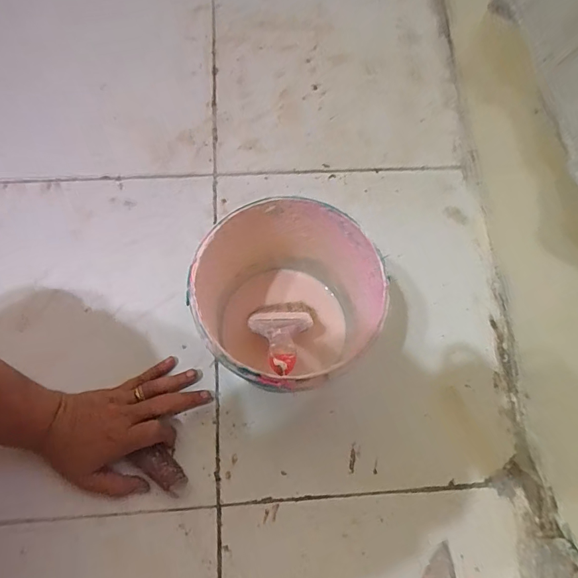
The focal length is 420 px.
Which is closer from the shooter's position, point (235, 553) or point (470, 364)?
point (235, 553)

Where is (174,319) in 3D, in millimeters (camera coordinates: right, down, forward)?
(-132, 36, 485)

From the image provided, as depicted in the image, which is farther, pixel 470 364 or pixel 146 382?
pixel 470 364

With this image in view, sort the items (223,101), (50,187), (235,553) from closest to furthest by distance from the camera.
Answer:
1. (235,553)
2. (50,187)
3. (223,101)

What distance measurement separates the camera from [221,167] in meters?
0.56

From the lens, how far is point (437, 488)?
44.0 centimetres

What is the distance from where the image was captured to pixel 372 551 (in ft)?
1.39

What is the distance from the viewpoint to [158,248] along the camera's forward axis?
51.8 centimetres

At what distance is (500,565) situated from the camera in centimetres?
41.6

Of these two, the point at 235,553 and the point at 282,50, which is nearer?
the point at 235,553

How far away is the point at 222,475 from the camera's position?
433 mm

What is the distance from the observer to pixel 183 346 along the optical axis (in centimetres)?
47.7

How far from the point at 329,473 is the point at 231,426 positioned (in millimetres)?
114

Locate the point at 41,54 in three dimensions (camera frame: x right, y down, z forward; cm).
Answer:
(-39.5, -37.4, 66.9)

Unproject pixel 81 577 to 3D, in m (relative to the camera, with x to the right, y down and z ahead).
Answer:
(-0.198, 0.277, 0.401)

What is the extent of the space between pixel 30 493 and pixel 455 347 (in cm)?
47.6

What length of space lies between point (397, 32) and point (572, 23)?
39.2 cm

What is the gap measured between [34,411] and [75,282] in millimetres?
153

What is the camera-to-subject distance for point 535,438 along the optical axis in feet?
1.48

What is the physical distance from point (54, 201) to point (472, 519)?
610mm

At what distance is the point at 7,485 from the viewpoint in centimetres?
41.5

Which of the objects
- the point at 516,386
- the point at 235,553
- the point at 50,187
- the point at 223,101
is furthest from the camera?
the point at 223,101

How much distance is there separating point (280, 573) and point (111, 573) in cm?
16.3
